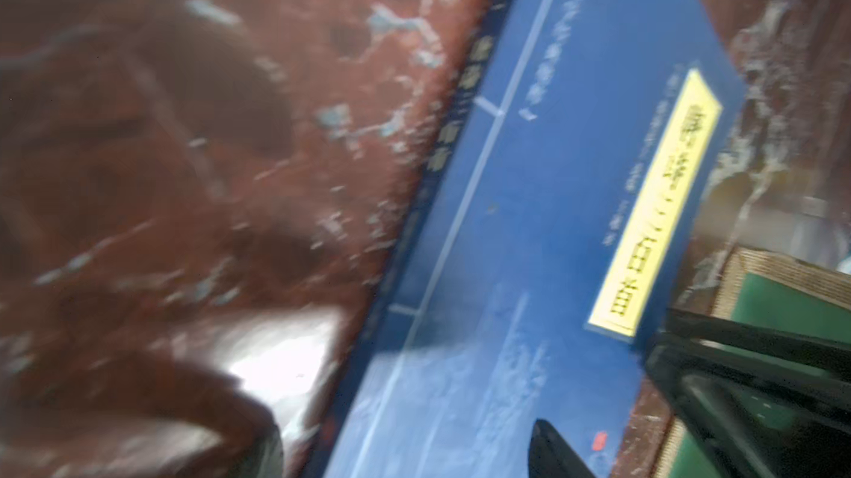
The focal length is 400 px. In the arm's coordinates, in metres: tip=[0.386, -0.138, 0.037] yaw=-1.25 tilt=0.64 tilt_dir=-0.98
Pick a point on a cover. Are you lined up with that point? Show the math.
Cover: at (515, 225)
Going straight down, the gripper lands at: (385, 413)
Offset right in the picture ≈ 0.041 m
Offset up in the picture ≈ 0.039 m
Picture right, in the arm's axes = (cos(yaw), sin(yaw)) = (cos(-1.25), sin(-1.25)) = (0.315, -0.949)
Picture up, in the arm's axes = (-sin(yaw), cos(yaw)) = (0.949, 0.315)
Move = offset right × picture right + offset up × picture up = 0.041 × (0.315, -0.949) + 0.039 × (0.949, 0.315) = (0.050, -0.027) m
Target = tip + move = (0.386, -0.138) + (0.050, -0.027) = (0.436, -0.165) m
Distance to move = √(0.050² + (-0.027)²) = 0.057 m
Lined up (within 0.02 m)? 0.057 ≥ 0.02, so no
